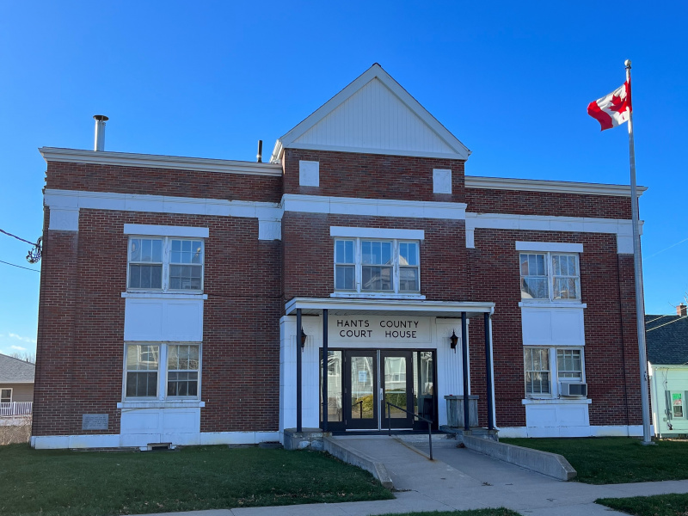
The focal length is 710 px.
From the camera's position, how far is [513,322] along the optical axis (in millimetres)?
21078

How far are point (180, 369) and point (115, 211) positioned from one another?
4.55 metres

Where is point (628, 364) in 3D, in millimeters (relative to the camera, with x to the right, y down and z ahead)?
(8678, 3243, 21609)

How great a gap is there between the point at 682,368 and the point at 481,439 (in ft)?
53.3

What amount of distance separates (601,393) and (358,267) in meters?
8.54

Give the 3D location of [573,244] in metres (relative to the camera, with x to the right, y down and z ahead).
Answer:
(7.06, -0.41, 21.80)

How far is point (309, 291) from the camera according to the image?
18828 mm

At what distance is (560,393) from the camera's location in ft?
69.0

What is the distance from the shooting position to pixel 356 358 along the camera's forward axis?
1922 cm

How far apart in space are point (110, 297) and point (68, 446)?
3858 millimetres

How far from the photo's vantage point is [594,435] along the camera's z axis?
827 inches

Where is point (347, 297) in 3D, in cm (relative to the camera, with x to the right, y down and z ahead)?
(8, 105, 1900)

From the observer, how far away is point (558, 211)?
21.9m

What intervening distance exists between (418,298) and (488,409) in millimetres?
3574

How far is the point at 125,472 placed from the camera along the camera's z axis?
12.8m

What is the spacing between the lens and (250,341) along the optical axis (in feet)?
62.9

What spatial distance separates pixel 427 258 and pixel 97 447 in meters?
10.00

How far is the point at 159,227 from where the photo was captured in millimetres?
19000
